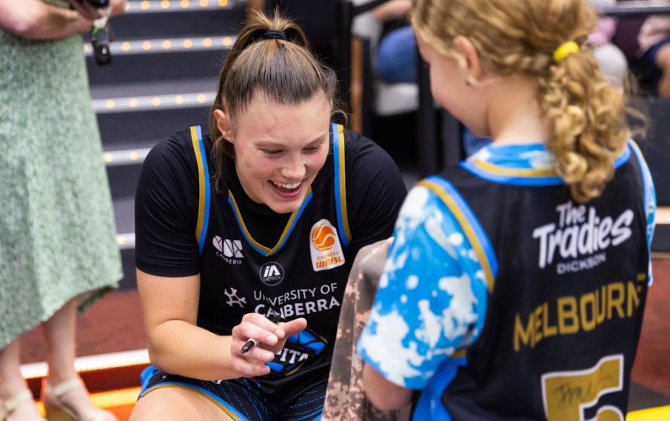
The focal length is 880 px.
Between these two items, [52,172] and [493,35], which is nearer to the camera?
[493,35]

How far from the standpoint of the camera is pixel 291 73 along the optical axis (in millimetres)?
1502

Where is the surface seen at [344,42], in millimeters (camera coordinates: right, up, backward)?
(36, 628, -3277)

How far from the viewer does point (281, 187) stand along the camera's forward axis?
1.53 metres

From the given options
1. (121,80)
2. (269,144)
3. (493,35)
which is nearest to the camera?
(493,35)

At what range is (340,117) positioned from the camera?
1793mm

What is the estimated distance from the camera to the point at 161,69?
4688 millimetres

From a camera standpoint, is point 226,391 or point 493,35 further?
point 226,391

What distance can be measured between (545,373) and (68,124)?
1508 millimetres

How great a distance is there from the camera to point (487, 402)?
1.09 metres

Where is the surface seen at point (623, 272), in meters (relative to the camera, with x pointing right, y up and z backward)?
(0.37, -0.08, -1.14)

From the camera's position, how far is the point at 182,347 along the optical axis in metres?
1.55

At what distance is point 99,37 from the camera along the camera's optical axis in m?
2.26

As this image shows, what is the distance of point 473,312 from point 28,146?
1.46m

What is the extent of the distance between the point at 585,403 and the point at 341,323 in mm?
358

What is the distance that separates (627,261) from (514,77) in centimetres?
29

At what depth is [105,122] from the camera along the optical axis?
4.32 meters

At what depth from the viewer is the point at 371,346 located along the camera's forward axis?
1059 mm

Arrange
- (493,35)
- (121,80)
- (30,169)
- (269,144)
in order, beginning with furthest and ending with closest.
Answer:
(121,80) > (30,169) > (269,144) > (493,35)

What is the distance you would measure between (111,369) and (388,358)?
1.60 metres

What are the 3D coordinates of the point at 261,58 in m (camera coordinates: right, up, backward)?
(-0.13, 0.26, -1.52)

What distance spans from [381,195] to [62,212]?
100 cm
